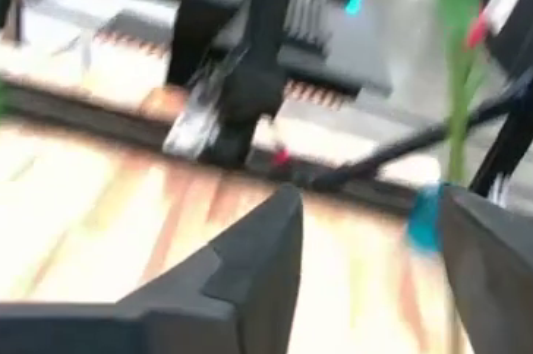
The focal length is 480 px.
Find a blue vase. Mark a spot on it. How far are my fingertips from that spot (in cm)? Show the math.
Where the fingertips would meet: pixel (374, 204), depth ≈ 11.0 cm
Blue vase: pixel (422, 221), depth ≈ 66.1 cm
Ahead = object depth − fingertip depth = 66.1 − 11.0 = 55.1 cm
Right of the fingertips ≈ 11.7 cm
Down from the fingertips ≈ 12.1 cm
Straight-line distance = √(ahead² + right² + down²) = √(55.1² + 11.7² + 12.1²) = 57.6 cm
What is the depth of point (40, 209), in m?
0.50
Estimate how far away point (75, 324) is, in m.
0.04
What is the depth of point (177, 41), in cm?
90.2
